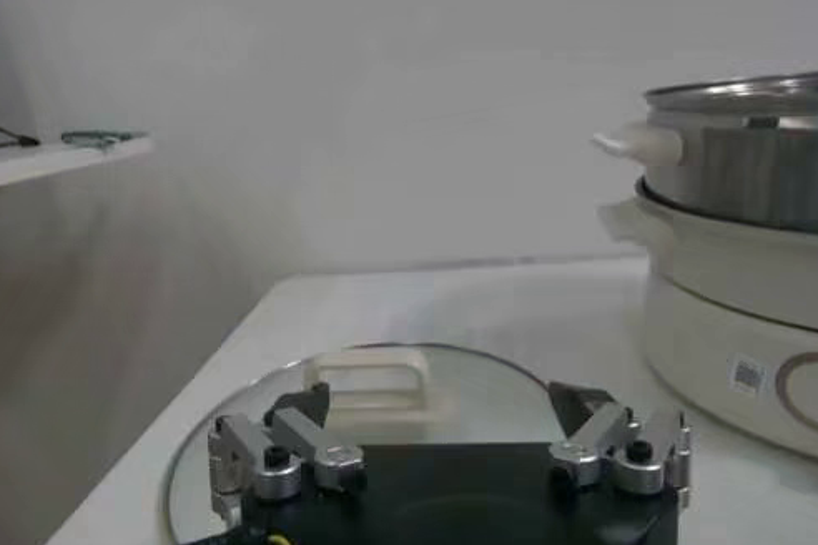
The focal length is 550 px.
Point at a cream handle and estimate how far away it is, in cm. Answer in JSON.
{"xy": [645, 143], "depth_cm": 36.3}
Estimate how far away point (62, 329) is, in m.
0.85
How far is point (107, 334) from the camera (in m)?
0.84
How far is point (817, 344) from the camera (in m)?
0.30
